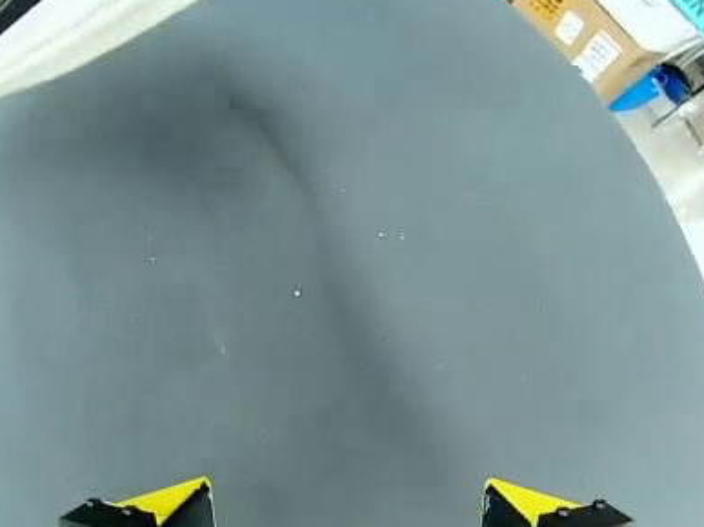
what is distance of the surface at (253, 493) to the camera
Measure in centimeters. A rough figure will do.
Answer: Maybe 17 cm.
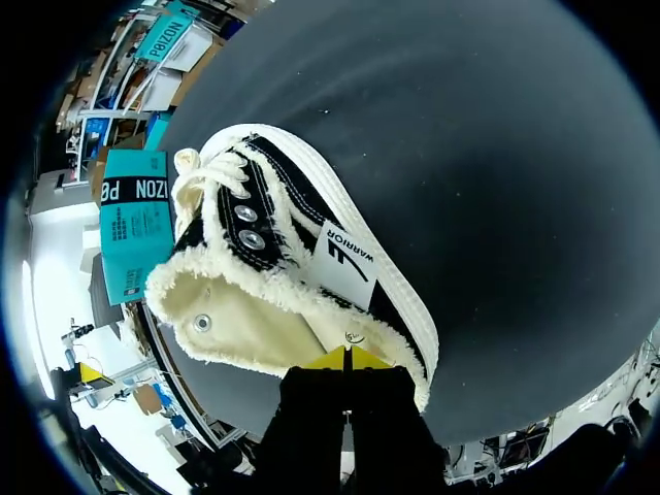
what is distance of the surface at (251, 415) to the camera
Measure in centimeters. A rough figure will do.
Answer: Maybe 27 cm.
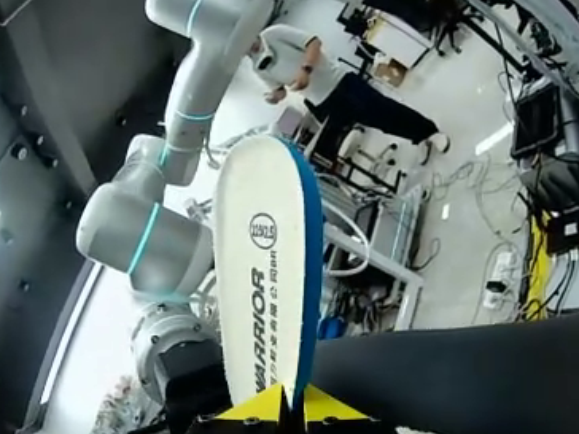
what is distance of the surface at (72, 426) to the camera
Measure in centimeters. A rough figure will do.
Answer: Maybe 328 cm.
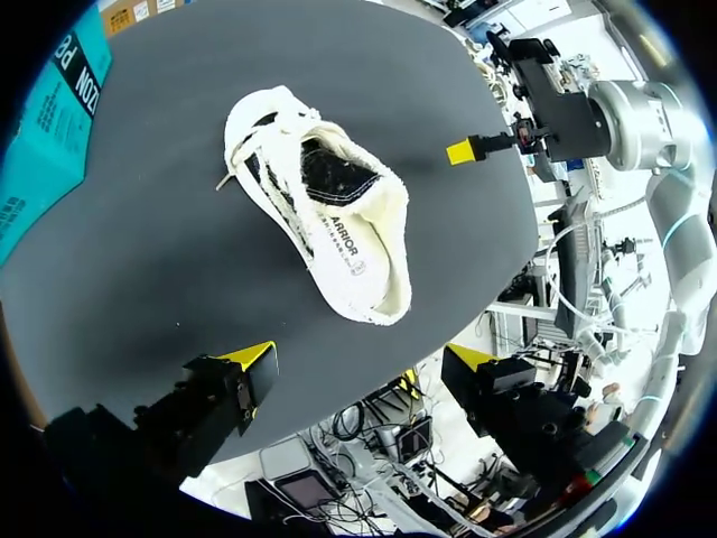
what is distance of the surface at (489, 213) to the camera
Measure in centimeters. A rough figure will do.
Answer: Maybe 37 cm.
